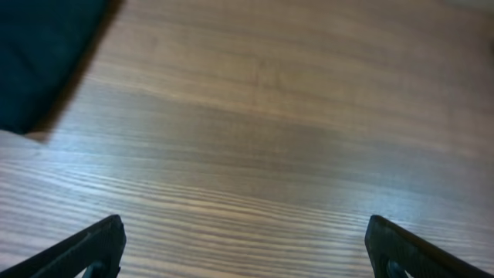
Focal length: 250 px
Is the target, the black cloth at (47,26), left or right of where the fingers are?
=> left
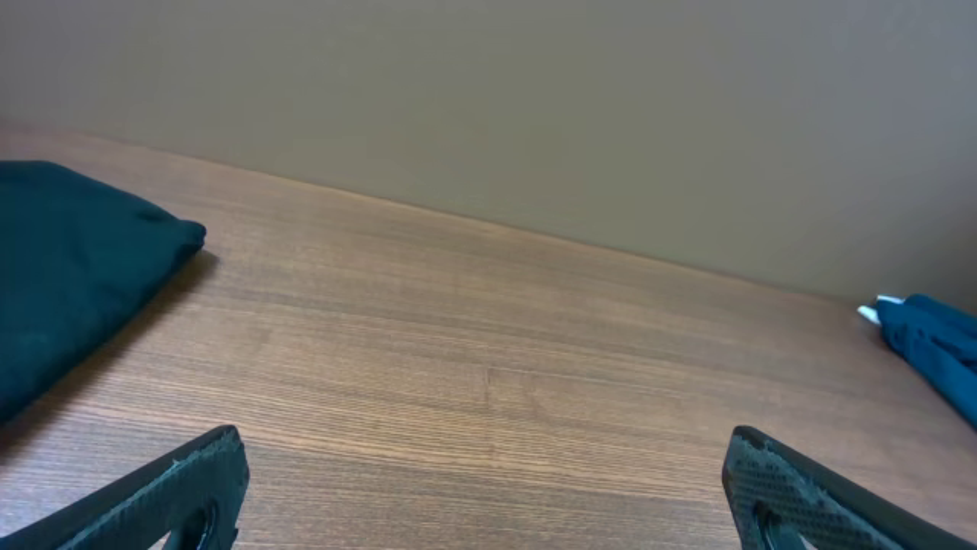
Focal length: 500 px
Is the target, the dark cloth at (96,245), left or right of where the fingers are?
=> left
